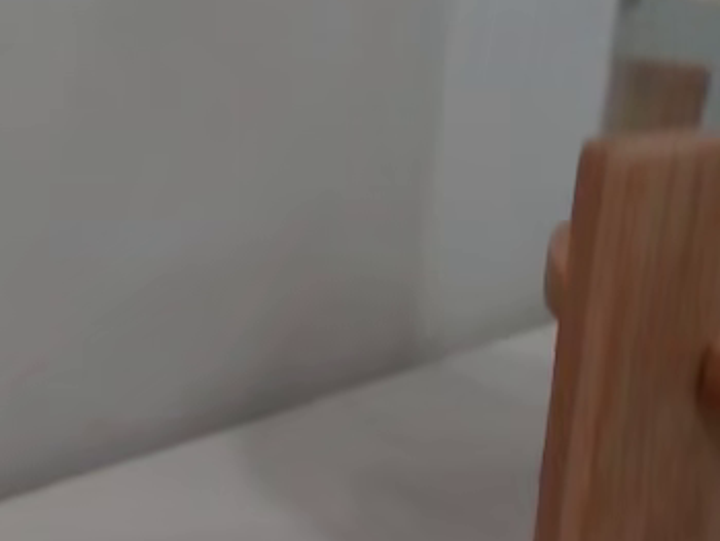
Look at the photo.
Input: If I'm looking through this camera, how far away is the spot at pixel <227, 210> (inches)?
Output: 15.9 in
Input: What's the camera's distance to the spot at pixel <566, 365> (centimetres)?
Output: 21.8 cm
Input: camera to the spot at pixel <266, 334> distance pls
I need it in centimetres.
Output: 43.4 cm
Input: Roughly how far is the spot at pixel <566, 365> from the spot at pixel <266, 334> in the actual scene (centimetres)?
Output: 22.6 cm
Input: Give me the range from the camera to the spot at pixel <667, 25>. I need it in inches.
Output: 9.9 in
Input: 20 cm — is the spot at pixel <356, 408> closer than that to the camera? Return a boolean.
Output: False
